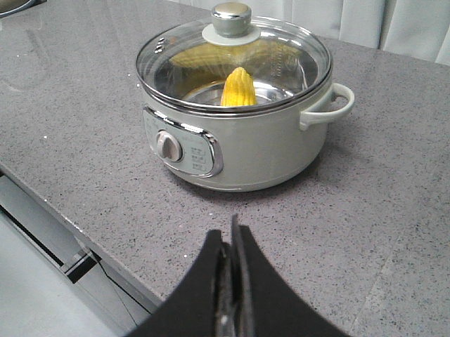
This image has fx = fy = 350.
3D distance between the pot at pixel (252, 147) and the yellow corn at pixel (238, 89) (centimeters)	12.6
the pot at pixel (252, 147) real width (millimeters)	246
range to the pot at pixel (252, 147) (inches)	14.7
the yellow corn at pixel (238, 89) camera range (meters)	0.468
